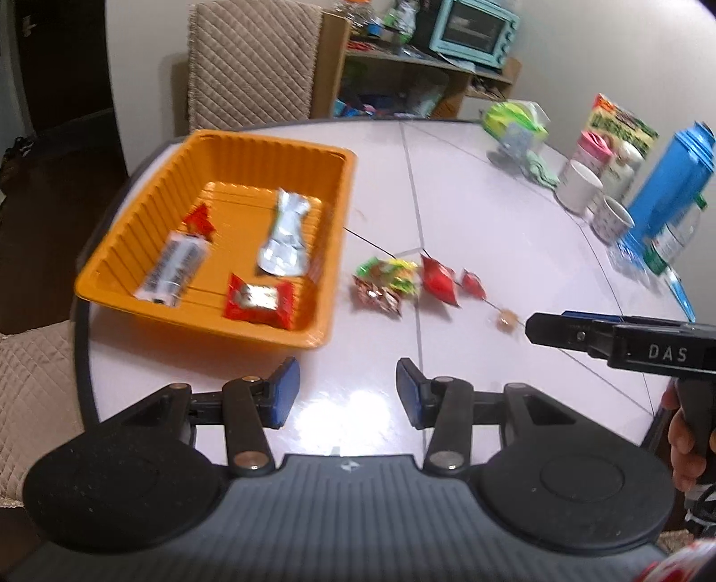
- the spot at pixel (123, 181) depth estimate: 139.2 centimeters
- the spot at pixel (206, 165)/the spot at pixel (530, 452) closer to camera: the spot at pixel (530, 452)
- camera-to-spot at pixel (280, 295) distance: 28.6 centimeters
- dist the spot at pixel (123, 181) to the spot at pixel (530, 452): 195.1 centimeters
